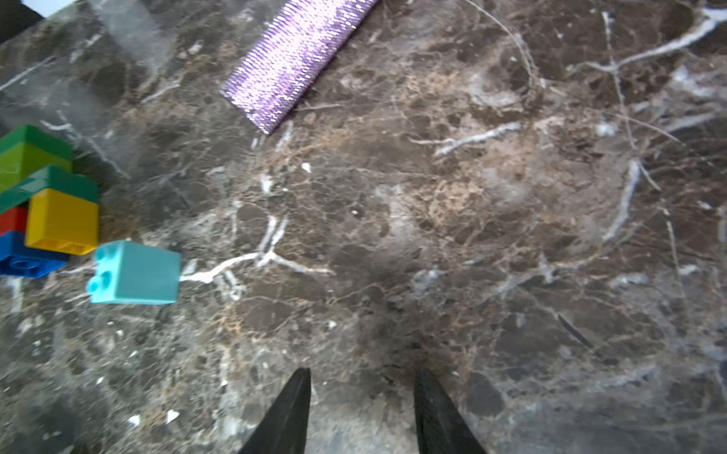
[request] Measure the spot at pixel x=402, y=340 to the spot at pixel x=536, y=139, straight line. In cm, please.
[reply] Around 12.6 cm.
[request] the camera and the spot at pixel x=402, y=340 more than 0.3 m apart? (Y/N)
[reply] N
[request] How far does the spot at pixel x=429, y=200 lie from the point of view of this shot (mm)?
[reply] 148 mm, roughly.
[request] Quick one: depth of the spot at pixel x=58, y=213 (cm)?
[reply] It's roughly 18.8 cm from the lens.
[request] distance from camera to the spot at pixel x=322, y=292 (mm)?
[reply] 149 mm or so.
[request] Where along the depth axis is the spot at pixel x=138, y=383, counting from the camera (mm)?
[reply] 164 mm, roughly.
